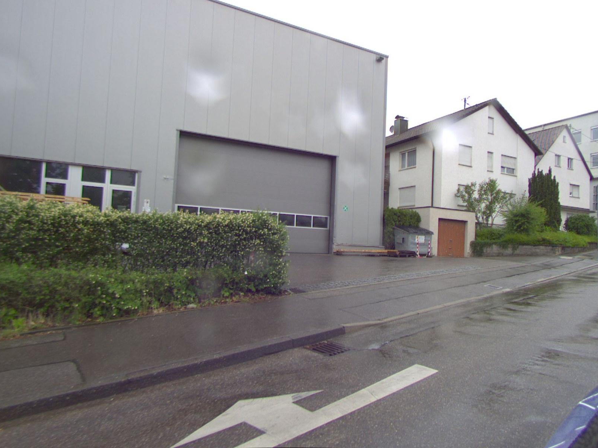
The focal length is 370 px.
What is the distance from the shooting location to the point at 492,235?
22372 millimetres

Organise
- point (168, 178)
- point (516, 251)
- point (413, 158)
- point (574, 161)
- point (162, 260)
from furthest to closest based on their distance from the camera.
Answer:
point (574, 161)
point (413, 158)
point (516, 251)
point (168, 178)
point (162, 260)

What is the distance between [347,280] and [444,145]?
1884 cm

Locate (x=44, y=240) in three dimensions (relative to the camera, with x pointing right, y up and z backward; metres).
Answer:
(-4.09, -0.26, -5.89)

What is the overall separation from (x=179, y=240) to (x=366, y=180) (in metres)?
15.0

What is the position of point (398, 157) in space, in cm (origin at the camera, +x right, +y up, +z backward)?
(775, 499, -2904)

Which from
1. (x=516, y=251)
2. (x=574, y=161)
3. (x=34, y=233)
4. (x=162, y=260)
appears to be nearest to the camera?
(x=34, y=233)

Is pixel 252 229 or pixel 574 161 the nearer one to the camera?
pixel 252 229

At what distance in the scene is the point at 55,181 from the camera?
549 inches

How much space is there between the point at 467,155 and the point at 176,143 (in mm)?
19919

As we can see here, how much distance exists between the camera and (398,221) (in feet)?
68.2

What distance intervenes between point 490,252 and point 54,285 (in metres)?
22.2

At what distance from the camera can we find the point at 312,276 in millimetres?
9765

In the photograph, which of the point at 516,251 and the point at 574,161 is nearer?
the point at 516,251

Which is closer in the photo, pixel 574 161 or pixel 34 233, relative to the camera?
pixel 34 233

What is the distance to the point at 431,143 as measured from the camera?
1023 inches

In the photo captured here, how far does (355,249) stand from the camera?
1842cm

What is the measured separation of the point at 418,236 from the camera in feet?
64.8

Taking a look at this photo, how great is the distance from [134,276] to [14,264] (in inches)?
78.1

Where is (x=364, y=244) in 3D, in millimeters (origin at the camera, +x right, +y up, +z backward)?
(3505, -1051, -19961)

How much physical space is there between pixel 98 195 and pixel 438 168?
2062 centimetres

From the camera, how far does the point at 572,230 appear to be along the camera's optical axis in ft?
73.0

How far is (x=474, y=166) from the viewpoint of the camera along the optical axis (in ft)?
85.9
